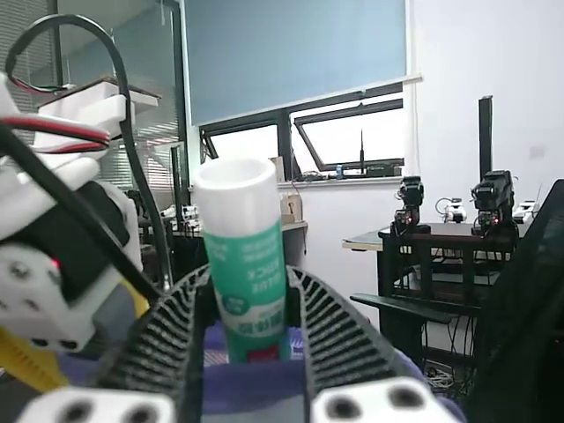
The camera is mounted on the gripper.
Measure the point at x=254, y=318 to the point at x=157, y=358, straight line. I need it in centimetres.
4cm
Measure the point at x=449, y=61 to the point at x=305, y=86, straight line. I need it in centimetres.
91cm
Measure the point at x=426, y=81 to the point at x=459, y=48, straight line. I need it in centimetres.
23cm
What's the distance to the point at x=254, y=318 from the camera position? I need it in centimetres.
12cm
Depth ordering question: the point at x=305, y=86 in front of the point at x=449, y=61 relative to the camera? (Y/N)
N
The point at x=459, y=48 — depth? I need it in centimetres.
211cm
The point at x=157, y=358 or the point at x=426, y=81: which one is farther away from the camera?
the point at x=426, y=81
What's the range from the camera to the point at x=183, y=25? I need it in centimetres.
325cm
